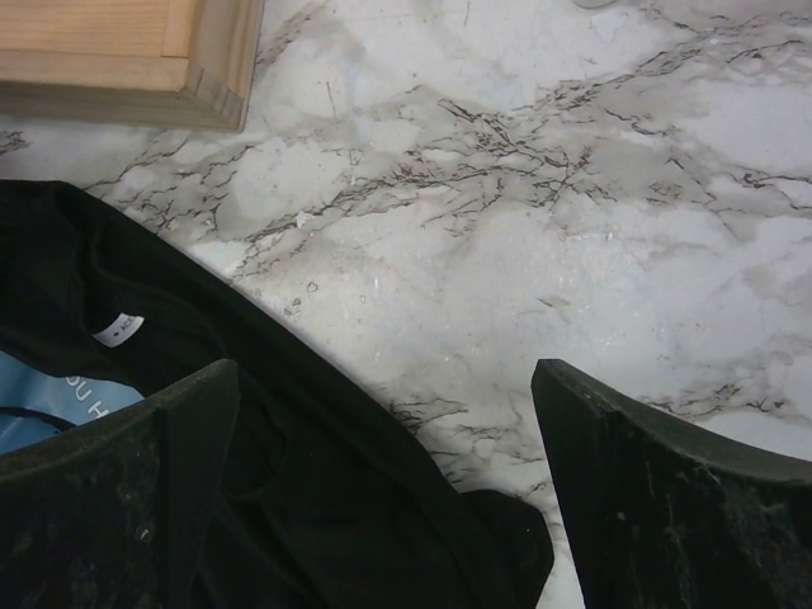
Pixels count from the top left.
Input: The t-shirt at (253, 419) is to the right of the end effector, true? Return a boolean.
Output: false
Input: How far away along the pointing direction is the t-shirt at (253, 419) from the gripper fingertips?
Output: 2.9 cm
